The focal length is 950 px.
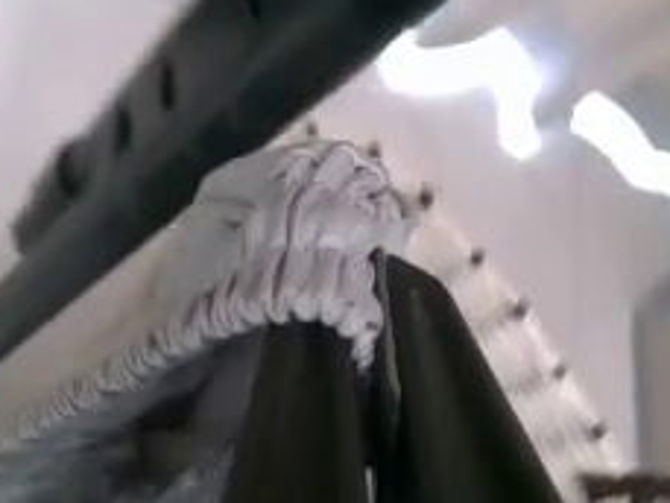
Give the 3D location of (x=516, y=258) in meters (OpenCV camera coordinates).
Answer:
(0.227, 0.010, 1.221)

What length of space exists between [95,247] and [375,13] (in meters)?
0.138

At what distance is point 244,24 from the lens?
0.687 ft

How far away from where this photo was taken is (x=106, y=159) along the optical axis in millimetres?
269

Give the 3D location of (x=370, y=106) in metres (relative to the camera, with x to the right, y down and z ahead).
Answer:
(0.039, -0.168, 1.124)

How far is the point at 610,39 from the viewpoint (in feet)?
3.922

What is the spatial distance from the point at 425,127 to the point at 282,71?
98.6cm

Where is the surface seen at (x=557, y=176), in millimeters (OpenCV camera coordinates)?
(297, -99, 1309)

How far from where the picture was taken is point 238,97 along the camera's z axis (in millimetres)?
214

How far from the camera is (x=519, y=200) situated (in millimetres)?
1251

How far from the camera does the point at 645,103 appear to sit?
1.314 m

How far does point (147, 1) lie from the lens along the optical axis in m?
0.979

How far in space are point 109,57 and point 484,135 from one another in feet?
1.687

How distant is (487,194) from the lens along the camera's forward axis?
1.213 meters

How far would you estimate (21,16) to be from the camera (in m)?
0.887
